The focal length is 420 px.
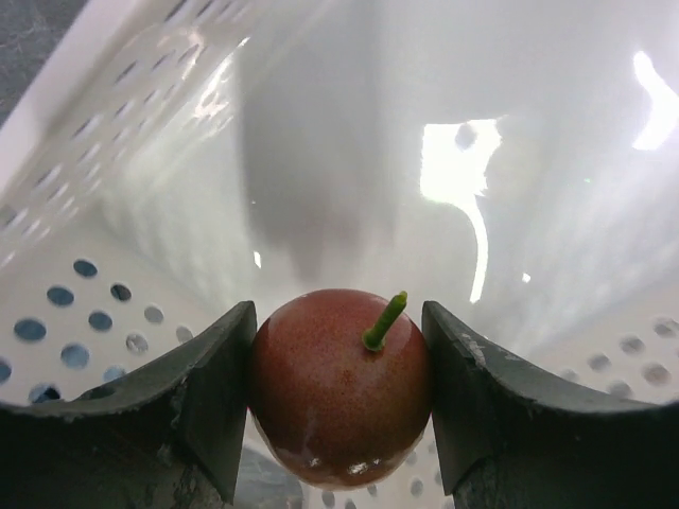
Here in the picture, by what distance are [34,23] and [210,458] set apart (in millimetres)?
141

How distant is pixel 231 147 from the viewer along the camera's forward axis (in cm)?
14.5

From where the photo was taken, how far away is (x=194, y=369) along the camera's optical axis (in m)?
0.09

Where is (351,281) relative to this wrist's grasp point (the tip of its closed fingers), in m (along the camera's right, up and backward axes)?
(0.005, 0.007, -0.030)

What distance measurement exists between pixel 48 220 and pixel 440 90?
125mm

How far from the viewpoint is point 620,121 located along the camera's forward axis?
14.3 cm

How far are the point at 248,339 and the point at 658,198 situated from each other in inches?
6.38

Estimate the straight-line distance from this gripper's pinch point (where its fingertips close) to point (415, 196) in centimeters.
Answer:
5.1

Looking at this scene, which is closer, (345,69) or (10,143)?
(10,143)

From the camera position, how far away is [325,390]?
0.10 meters

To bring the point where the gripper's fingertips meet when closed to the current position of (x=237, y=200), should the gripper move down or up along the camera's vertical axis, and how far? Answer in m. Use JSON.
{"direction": "up", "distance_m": 0.039}

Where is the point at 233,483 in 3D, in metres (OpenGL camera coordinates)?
(-0.029, -0.058, -0.104)

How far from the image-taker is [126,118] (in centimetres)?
9.9

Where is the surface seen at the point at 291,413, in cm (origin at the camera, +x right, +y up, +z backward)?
(-1.3, -3.9, -10.1)

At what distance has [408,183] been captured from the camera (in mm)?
155

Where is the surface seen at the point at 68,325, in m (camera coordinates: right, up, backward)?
(-0.088, -0.023, -0.130)

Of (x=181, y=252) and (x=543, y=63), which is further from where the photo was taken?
(x=181, y=252)

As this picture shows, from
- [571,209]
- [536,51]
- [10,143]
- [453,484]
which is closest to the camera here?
[10,143]

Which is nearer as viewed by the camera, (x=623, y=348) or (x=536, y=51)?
(x=536, y=51)

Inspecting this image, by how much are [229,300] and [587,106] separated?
0.517 feet

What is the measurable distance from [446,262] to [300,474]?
0.334ft

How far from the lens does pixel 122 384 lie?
7.7 centimetres

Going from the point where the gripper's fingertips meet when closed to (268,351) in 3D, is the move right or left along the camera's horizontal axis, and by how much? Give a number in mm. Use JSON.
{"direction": "left", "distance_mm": 18}

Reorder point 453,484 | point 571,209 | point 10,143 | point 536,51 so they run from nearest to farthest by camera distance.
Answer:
1. point 10,143
2. point 453,484
3. point 536,51
4. point 571,209

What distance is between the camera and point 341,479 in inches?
4.01

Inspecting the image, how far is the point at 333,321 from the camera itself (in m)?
0.11

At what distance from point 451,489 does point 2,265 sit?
13.3 cm
